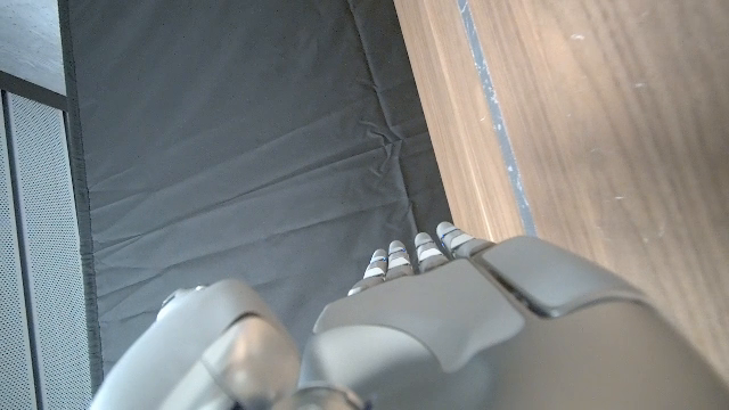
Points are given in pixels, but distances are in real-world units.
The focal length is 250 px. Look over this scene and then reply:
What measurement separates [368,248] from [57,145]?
1.62 metres

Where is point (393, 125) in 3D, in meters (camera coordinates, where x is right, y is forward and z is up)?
(0.071, 0.519, 0.162)

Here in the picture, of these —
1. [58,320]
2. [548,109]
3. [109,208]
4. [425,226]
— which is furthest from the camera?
[58,320]

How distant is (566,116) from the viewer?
0.512ft

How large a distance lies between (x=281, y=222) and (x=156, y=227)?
0.31 meters

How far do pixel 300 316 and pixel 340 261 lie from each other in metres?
0.13

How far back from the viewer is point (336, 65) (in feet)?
1.82

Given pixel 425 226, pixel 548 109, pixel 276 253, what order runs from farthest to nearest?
1. pixel 276 253
2. pixel 425 226
3. pixel 548 109

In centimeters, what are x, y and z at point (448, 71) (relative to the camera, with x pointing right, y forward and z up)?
(11.6, 33.1, 16.9)

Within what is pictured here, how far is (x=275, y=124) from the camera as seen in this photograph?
565 millimetres

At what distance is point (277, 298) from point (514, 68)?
514 millimetres

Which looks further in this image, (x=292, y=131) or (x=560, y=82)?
(x=292, y=131)

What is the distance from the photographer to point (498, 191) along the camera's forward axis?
271 millimetres

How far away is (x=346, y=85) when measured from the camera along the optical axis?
54.5 cm

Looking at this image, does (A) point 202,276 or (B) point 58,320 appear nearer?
(A) point 202,276

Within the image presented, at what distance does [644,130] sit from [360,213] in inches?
16.55

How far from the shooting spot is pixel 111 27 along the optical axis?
0.68m

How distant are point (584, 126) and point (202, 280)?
0.66 m

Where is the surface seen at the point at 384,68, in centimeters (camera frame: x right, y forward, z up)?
(5.3, 53.4, 27.7)

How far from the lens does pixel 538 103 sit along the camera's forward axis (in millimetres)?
178

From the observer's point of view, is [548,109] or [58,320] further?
[58,320]

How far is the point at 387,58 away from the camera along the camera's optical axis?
0.54 meters

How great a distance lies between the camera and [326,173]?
53.4cm
